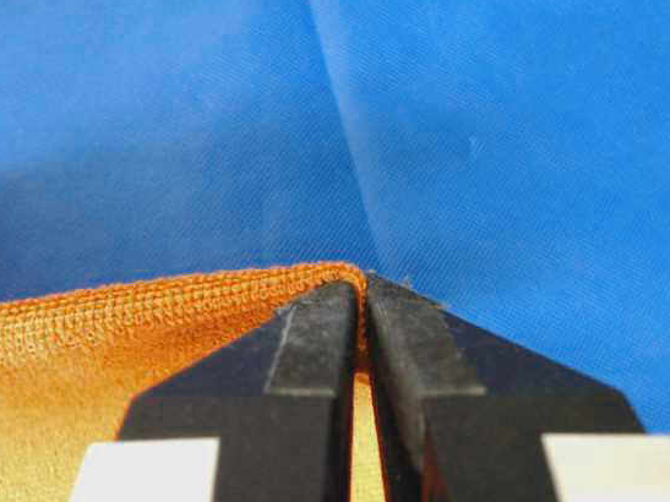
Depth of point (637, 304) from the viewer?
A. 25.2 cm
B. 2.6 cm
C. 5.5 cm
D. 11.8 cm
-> A
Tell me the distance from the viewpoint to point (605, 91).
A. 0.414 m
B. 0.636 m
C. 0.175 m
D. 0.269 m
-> D
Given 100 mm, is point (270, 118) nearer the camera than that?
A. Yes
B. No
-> B
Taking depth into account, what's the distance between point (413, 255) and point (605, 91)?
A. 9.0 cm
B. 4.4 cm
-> A
